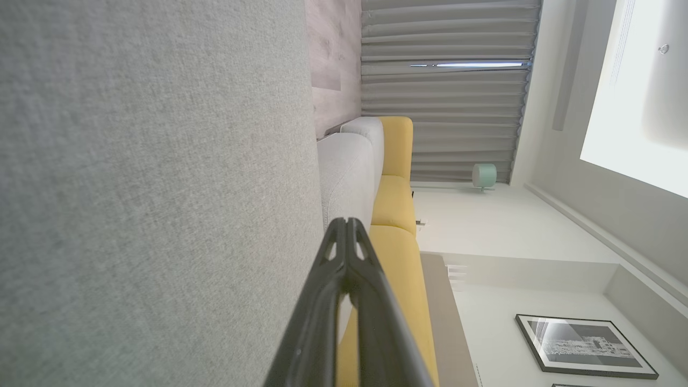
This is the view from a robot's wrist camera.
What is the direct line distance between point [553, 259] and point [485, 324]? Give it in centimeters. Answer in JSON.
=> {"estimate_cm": 73}
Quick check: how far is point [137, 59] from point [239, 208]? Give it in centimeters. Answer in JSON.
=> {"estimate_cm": 10}
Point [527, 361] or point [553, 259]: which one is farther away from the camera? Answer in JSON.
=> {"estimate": "point [553, 259]"}
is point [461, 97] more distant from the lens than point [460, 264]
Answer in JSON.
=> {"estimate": true}
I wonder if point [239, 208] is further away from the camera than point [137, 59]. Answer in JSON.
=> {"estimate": true}
